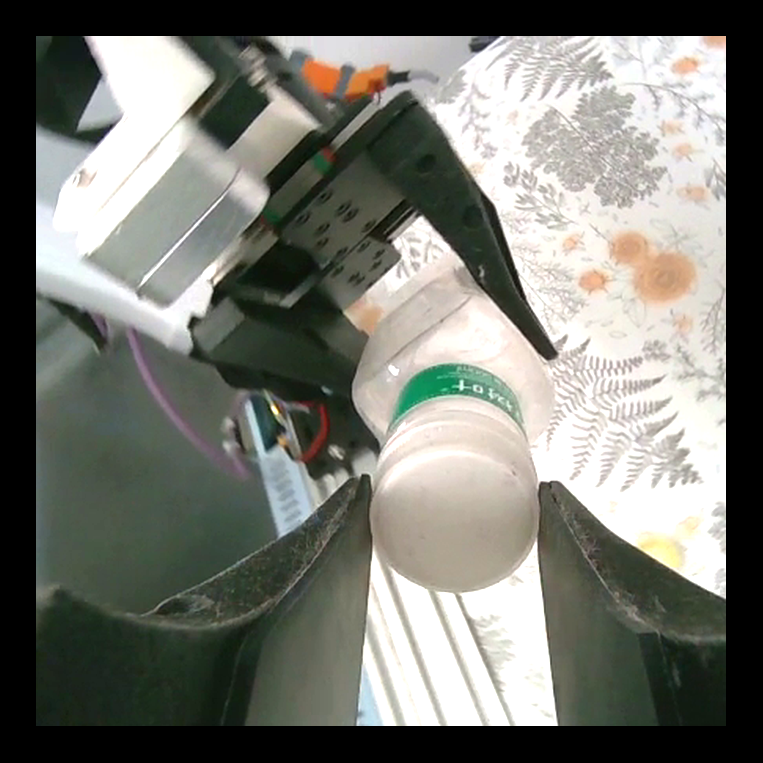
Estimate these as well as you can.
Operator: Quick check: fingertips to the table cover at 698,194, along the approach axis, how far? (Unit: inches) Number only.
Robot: 14.5
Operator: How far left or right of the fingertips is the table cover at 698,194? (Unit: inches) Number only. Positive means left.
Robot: -7.3
